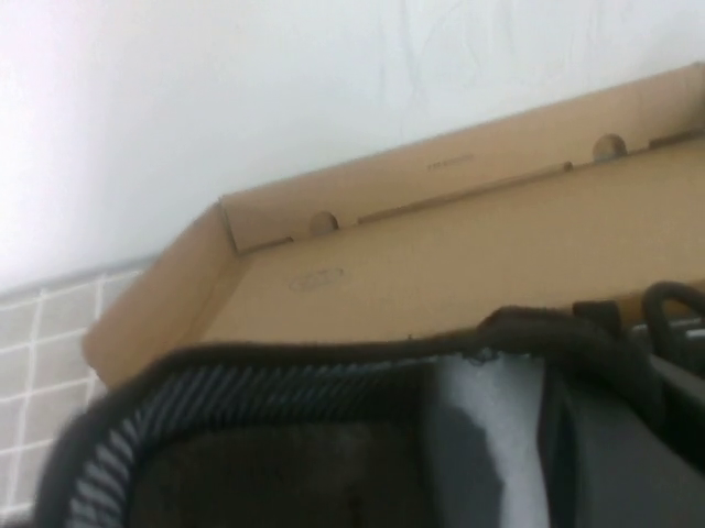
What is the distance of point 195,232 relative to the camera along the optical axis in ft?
1.270

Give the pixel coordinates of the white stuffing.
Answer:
(488, 426)

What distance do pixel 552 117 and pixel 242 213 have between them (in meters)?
0.197

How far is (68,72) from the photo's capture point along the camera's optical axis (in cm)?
38.8

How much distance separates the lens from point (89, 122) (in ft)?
1.354

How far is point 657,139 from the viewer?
39.3cm

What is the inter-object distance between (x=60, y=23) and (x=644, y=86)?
0.331 metres

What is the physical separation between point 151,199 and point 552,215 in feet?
0.872

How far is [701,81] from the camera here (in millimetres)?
382

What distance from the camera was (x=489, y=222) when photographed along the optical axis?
348 millimetres

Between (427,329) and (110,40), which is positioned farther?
(110,40)

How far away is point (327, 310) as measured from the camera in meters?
0.298

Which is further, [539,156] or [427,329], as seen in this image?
[539,156]

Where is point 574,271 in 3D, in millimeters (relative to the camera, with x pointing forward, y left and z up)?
(265, -92, 0)

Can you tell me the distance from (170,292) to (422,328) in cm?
14.0

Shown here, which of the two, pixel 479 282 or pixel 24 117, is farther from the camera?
pixel 24 117

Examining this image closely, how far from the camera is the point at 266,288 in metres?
0.348

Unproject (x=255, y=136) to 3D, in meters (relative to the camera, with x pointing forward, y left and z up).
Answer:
(0.413, 0.055, 0.084)
